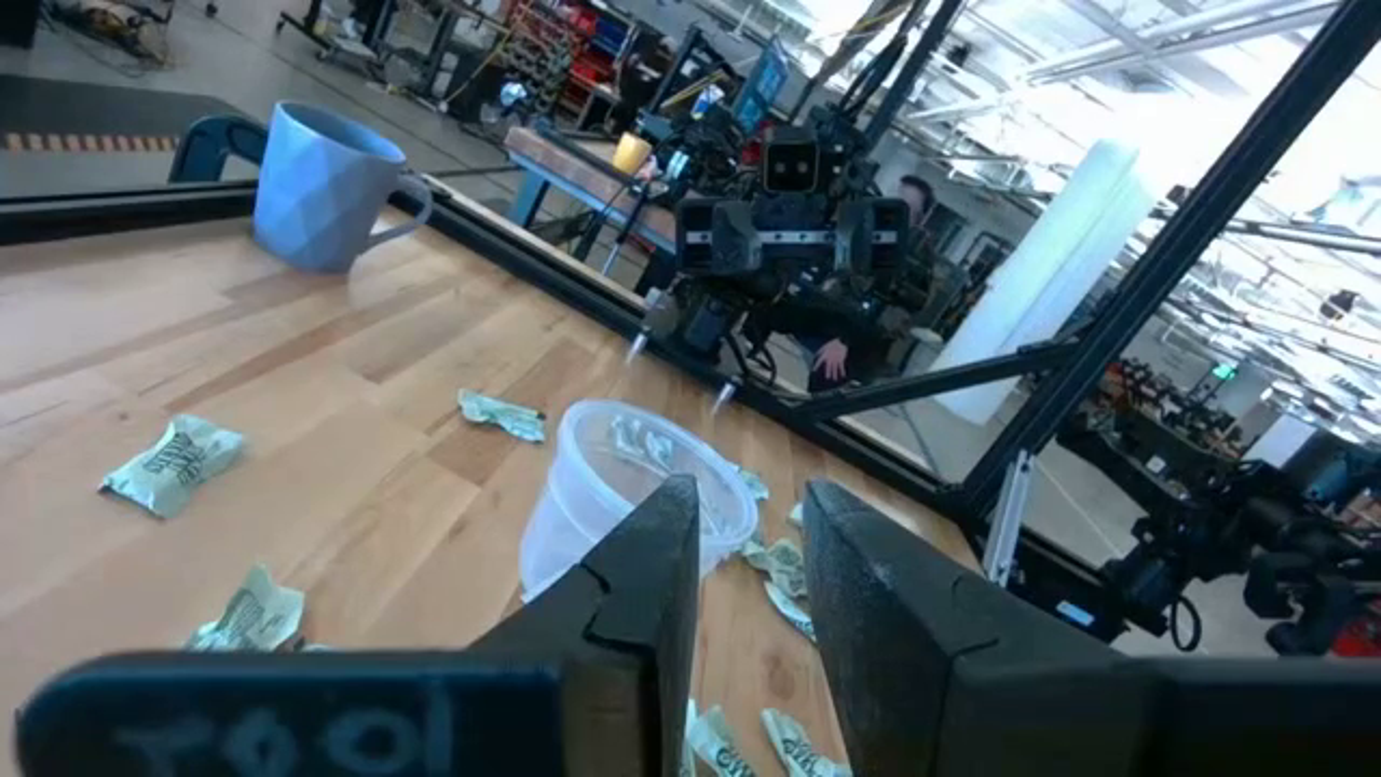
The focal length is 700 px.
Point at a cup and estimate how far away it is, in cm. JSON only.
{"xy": [333, 173], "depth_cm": 48.0}
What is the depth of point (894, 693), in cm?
7.5
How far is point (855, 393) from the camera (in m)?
0.792
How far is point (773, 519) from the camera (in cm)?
56.0
